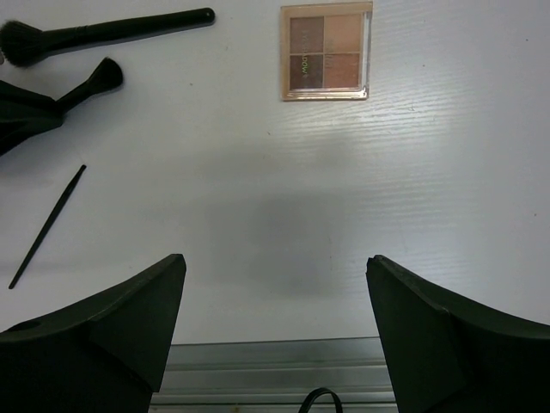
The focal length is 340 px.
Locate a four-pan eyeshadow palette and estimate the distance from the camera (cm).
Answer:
(326, 52), 25.6 cm

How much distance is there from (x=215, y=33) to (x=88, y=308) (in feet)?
0.814

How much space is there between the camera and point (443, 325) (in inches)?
3.18

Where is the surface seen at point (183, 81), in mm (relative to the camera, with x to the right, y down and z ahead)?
(-82, -108, 281)

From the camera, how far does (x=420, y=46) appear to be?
0.250 meters

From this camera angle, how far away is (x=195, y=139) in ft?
0.951

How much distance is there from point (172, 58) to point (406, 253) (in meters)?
0.254

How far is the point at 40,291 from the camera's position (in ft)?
1.136

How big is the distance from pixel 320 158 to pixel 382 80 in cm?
7.6

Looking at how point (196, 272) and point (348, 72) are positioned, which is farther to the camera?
point (196, 272)

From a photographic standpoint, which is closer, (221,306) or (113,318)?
(113,318)

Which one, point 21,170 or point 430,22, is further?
point 21,170

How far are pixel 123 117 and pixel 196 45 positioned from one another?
0.295ft

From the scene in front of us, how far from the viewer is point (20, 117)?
0.243m

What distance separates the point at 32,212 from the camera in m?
0.328

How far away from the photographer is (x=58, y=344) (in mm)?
64

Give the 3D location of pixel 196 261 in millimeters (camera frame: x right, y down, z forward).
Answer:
(-79, 47, 313)

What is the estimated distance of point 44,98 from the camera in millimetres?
277
